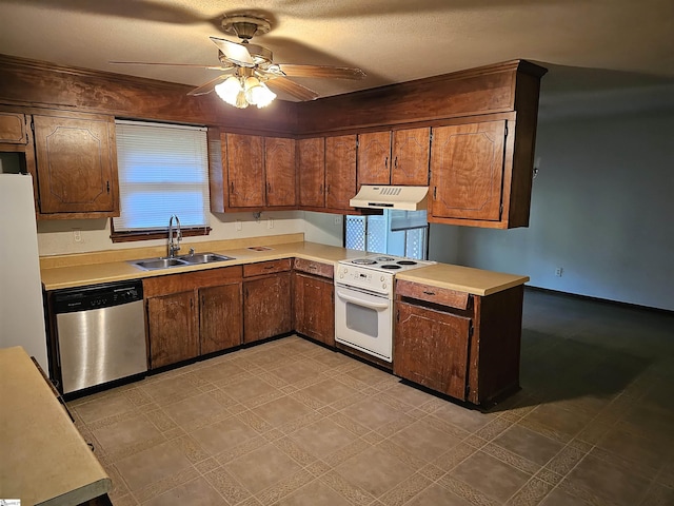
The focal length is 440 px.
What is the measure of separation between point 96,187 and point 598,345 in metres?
4.94

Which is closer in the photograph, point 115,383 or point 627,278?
point 115,383

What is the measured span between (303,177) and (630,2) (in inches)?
131

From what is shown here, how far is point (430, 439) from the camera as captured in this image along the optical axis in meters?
2.78

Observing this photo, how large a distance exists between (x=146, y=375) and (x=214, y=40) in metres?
2.83

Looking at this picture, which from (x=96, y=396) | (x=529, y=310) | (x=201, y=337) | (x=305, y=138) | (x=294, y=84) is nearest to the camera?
(x=294, y=84)

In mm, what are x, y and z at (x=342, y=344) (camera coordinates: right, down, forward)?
(54, 848, 4055)

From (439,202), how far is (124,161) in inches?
110

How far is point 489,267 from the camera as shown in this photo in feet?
24.3

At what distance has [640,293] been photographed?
5.69 m

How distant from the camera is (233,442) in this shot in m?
2.73

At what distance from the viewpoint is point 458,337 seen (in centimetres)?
311

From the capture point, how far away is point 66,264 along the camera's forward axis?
3.66 meters

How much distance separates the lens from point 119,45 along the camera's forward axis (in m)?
2.75

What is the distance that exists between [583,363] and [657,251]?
2555 mm

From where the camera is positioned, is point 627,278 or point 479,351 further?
point 627,278

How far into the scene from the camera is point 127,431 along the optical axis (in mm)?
2836

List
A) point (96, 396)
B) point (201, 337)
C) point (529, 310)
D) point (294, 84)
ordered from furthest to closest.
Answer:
point (529, 310) → point (201, 337) → point (96, 396) → point (294, 84)

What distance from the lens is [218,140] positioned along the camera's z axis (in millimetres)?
4285

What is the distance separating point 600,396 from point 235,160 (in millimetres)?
3803

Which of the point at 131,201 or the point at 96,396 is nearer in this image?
the point at 96,396

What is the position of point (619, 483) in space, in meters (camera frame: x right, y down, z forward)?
(1.54, 1.26, 2.38)

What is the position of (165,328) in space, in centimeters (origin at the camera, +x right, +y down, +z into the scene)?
(-144, 63, 367)
